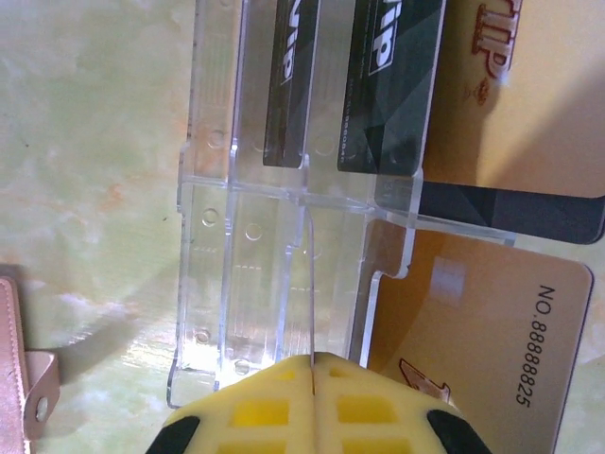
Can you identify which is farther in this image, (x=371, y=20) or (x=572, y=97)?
(x=371, y=20)

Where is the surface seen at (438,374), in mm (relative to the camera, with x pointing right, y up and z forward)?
(32, -36, 89)

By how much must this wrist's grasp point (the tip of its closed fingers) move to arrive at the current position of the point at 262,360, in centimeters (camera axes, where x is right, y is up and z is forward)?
(-2.4, -3.2, 9.6)

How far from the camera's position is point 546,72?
0.070 meters

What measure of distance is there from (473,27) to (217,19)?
0.406ft

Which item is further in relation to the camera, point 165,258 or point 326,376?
point 165,258

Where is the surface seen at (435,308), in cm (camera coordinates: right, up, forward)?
(3.2, -2.0, 9.0)

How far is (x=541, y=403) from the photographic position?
0.071 metres

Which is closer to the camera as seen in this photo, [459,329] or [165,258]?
[459,329]

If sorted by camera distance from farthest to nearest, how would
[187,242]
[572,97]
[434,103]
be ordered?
1. [187,242]
2. [434,103]
3. [572,97]

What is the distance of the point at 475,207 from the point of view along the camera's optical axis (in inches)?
3.26

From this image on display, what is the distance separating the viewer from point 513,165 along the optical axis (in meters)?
0.075

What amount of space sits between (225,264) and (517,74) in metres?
0.144

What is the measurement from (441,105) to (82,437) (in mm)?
236

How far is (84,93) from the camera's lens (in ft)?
0.560

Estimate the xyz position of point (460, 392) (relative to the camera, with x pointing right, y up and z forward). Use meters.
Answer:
(0.036, -0.038, 0.084)

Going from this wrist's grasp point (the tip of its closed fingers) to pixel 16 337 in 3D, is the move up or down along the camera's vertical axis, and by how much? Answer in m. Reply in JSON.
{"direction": "down", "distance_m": 0.020}

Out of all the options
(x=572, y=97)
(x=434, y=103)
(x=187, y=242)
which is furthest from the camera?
(x=187, y=242)

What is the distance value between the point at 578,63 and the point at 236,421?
90 millimetres

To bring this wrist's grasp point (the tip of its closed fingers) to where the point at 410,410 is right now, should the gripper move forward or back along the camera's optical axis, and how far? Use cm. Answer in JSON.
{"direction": "back", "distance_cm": 2.9}

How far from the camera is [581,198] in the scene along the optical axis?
66mm

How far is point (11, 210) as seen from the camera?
0.180 metres

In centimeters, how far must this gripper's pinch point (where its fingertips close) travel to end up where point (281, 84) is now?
9.3

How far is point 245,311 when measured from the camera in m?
0.185

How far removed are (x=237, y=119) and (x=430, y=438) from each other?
14.9 centimetres

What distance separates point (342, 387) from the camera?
0.073m

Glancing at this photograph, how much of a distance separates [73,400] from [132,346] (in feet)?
0.152
